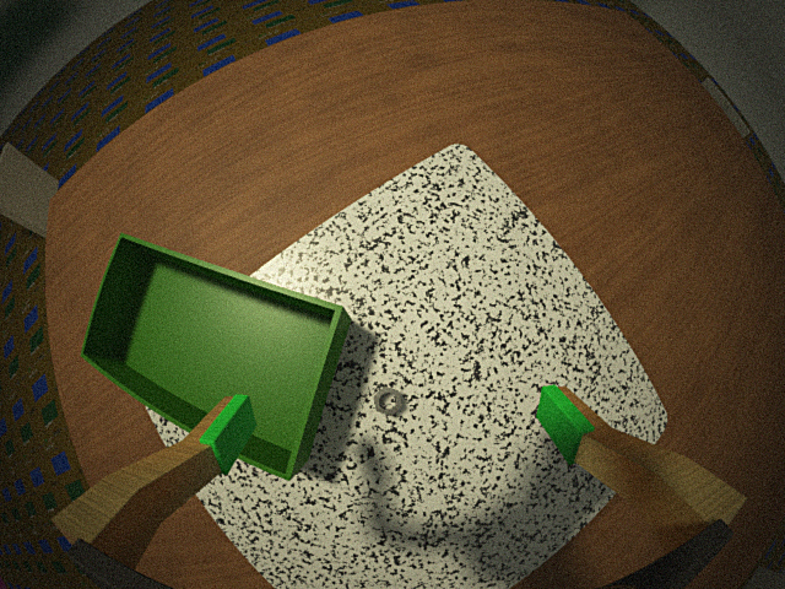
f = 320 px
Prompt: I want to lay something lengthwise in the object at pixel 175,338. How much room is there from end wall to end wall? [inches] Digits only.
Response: 7.0

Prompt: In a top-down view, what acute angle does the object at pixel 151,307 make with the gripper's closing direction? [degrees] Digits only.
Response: 18

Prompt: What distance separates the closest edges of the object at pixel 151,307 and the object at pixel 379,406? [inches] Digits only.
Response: 1.1

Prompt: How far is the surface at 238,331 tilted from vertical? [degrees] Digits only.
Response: 90

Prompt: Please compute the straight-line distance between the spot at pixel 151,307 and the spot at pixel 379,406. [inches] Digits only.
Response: 7.5

